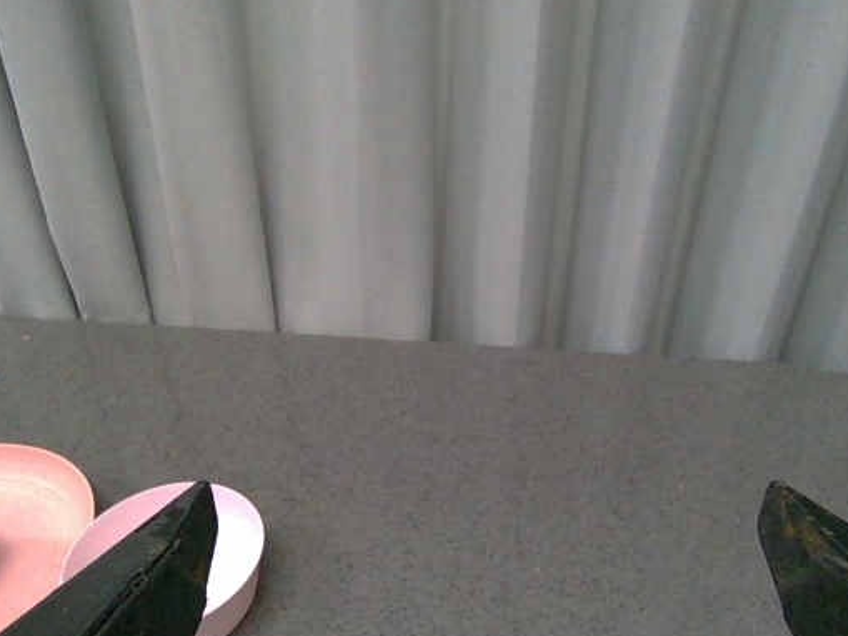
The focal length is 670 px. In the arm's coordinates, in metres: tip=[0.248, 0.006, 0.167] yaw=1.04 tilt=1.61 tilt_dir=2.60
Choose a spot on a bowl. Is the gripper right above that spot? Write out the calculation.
Bowl: pixel (234, 546)
Where the gripper would land: below the picture
Error right in the picture ≈ -0.135 m
Error up in the picture ≈ 0.248 m
Picture right, in the arm's axes = (cos(yaw), sin(yaw)) = (cos(1.04), sin(1.04)) = (0.506, 0.862)
Picture up, in the arm's axes = (-sin(yaw), cos(yaw)) = (-0.862, 0.506)
Move = error right × picture right + error up × picture up = -0.135 × (0.506, 0.862) + 0.248 × (-0.862, 0.506) = (-0.282, 0.009) m
Target = tip + move = (0.248, 0.006) + (-0.282, 0.009) = (-0.034, 0.015) m
Distance to move = √((-0.282)² + 0.009²) = 0.282 m
Lined up (within 0.02 m)? 0.282 ≥ 0.02, so no
